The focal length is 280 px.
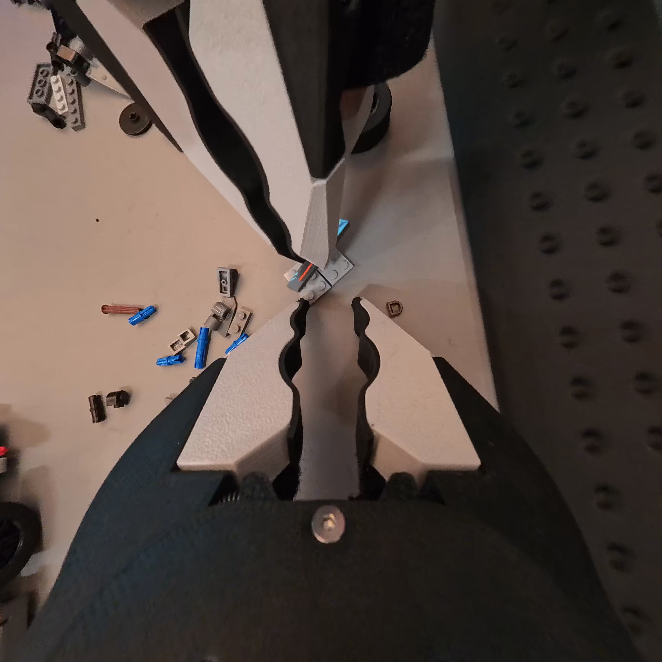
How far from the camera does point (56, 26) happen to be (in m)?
0.204

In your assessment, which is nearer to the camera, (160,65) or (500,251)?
(160,65)

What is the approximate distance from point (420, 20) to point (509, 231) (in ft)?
0.321

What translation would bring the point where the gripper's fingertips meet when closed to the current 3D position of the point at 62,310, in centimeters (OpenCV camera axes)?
(-17.3, 0.2, 2.7)

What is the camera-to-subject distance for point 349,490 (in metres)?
0.143

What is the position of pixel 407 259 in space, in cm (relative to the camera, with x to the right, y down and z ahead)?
(4.2, -4.0, 15.5)

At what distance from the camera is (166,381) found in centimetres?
16.4

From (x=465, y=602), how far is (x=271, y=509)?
0.109 ft

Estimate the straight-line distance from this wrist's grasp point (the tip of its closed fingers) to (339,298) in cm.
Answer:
0.8

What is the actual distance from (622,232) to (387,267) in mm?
103

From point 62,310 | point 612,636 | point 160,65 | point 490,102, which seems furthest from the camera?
point 62,310

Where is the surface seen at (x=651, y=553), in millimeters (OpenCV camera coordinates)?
(123, 86, 107)

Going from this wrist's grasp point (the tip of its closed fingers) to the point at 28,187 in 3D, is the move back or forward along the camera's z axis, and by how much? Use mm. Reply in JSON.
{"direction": "forward", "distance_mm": 43}

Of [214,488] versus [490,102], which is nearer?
[214,488]

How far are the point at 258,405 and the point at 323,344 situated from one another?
8.1 cm

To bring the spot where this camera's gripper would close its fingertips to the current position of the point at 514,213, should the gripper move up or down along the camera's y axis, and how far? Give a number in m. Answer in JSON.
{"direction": "up", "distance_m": 0.041}

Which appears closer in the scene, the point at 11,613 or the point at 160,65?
the point at 160,65

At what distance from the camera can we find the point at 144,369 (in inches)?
6.56

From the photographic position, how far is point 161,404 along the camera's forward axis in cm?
16.2

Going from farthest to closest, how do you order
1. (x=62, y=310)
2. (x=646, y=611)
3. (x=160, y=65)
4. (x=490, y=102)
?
1. (x=62, y=310)
2. (x=490, y=102)
3. (x=646, y=611)
4. (x=160, y=65)

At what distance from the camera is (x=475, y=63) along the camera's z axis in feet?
0.477

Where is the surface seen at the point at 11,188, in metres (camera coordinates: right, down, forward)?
(-0.226, -0.101, 0.197)

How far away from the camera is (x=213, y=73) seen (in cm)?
6.5

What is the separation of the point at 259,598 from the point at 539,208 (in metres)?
0.170

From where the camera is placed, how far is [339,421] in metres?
0.148

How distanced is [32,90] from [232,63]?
0.269 m

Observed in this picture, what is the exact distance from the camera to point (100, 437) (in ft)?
0.539
